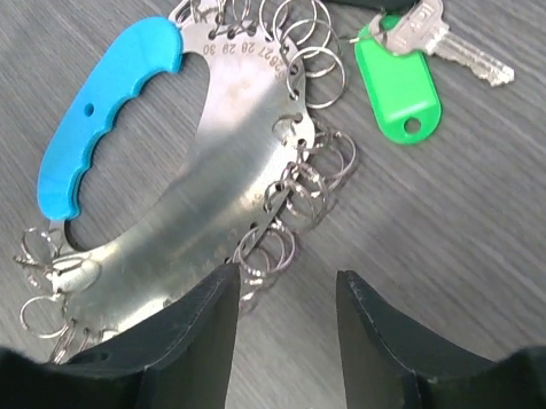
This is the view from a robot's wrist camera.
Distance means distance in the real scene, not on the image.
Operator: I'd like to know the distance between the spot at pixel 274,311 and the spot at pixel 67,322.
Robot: 11.9 centimetres
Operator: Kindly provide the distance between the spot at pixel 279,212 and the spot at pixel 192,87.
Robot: 7.2 centimetres
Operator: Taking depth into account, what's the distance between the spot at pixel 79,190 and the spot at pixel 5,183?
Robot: 6.0 centimetres
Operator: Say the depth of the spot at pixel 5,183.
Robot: 25.9 centimetres
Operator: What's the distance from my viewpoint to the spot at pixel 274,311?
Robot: 17.7 centimetres
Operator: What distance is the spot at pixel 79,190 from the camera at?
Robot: 23.2 centimetres
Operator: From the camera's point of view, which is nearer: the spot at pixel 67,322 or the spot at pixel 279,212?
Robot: the spot at pixel 279,212
